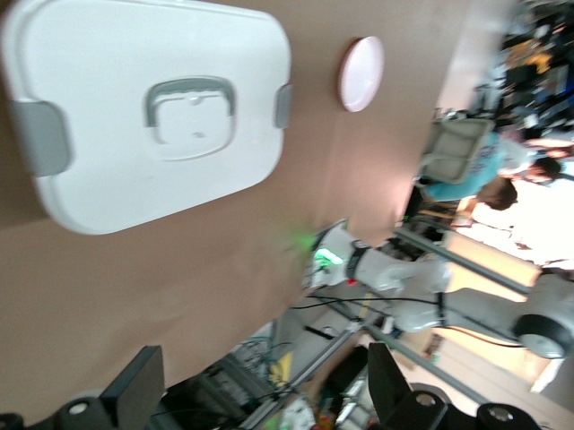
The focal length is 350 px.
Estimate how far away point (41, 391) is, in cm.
58.0
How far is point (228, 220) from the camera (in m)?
0.763
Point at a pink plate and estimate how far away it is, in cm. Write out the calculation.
Location: (360, 73)
Opposite edges: (352, 112), (367, 37)
Apparent size = √((367 − 352)² + (112 − 37)²) = 76 px
Actual size ≈ 18.6 cm
Depth = focal length × actual size / apparent size = 350 × 18.6 / 76 = 85.7 cm
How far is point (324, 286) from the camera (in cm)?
124.2
